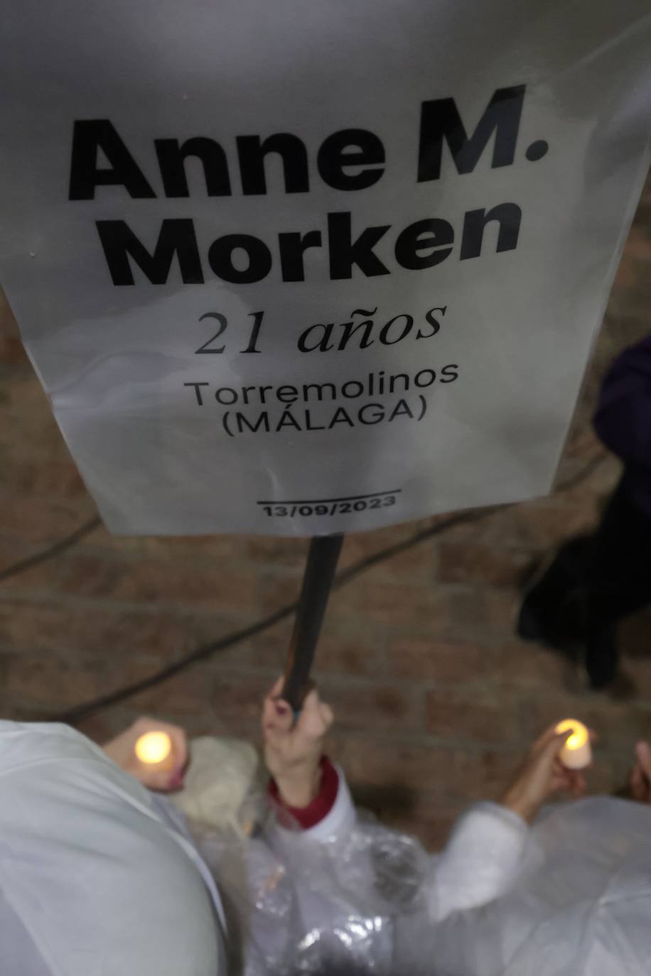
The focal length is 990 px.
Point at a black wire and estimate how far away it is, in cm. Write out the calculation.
Position in the image: (290, 609)
Edge pixels: (55, 718), (603, 453)
Size in the image = sqrt((603 - 55)^2 + (718 - 453)^2) = 609 px
Real size: about 150.0 cm
Distance from the camera = focal length * real size / size in the image = 990 * 150.0 / 609 = 243.8 cm
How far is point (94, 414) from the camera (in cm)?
106.8
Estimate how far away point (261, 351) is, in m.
1.035
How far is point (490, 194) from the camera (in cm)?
96.7
